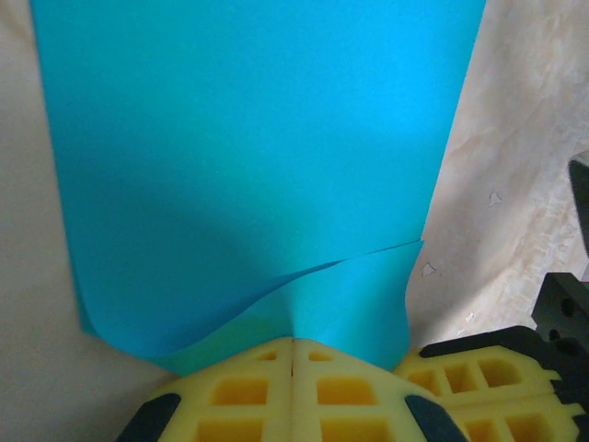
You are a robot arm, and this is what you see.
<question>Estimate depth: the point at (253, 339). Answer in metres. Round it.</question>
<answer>~0.08 metres</answer>
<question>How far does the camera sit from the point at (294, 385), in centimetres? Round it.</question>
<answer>~7 centimetres</answer>
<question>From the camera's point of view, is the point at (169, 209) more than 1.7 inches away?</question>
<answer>Yes</answer>
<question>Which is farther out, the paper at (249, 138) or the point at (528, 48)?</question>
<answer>The point at (528, 48)</answer>
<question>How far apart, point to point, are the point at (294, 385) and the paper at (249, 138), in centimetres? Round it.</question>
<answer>~5 centimetres</answer>
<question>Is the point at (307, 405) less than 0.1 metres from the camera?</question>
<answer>Yes</answer>
